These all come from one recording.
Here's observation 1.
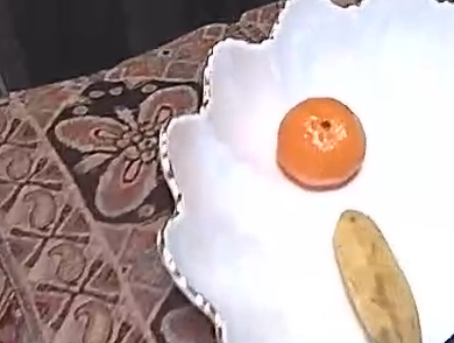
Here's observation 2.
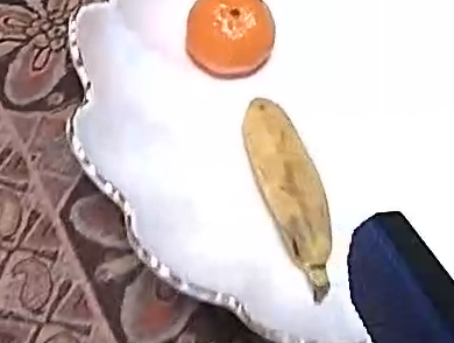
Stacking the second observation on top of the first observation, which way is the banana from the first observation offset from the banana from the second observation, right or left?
Right.
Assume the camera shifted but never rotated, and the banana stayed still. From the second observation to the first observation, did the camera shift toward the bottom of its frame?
No.
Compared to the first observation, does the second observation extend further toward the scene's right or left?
Right.
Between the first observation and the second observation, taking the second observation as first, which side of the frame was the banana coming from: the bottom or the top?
The top.
